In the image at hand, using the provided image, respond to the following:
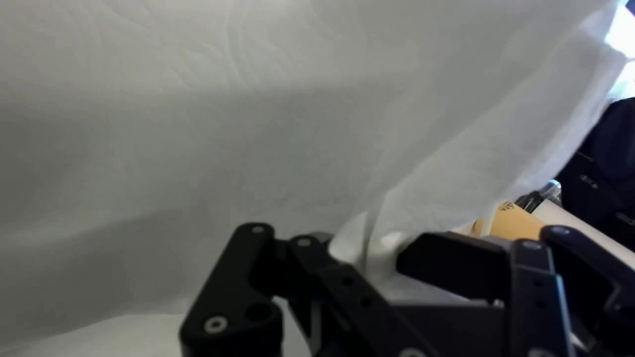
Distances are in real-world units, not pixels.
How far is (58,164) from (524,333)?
0.598ft

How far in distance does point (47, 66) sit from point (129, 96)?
0.104 ft

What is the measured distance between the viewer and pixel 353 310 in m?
0.082

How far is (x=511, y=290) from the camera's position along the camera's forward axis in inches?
3.51

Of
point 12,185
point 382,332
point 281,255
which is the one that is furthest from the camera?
point 12,185

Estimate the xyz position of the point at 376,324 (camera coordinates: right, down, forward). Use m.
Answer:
(0.012, 0.031, 0.078)

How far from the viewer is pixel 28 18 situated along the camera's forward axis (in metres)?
0.125

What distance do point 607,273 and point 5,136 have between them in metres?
0.211

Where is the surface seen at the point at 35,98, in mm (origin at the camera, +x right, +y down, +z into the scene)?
(-108, -31, 139)

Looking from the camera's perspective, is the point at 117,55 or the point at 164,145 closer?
the point at 117,55

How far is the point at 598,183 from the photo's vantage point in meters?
0.861

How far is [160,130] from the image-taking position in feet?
0.592

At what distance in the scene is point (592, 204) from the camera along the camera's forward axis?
0.875m

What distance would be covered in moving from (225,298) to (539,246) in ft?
0.312

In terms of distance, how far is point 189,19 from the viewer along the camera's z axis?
6.34 inches

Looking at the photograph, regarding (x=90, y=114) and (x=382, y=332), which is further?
(x=90, y=114)

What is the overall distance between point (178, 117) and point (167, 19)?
4.6 cm

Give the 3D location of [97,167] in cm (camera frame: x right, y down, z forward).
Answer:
(-10.4, -0.6, 17.2)

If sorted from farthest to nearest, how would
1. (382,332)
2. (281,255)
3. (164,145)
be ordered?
(164,145), (281,255), (382,332)

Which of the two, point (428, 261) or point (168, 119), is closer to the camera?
point (428, 261)

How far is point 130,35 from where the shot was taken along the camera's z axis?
14.9cm

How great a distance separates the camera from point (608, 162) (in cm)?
83.6

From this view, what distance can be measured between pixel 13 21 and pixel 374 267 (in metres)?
0.154
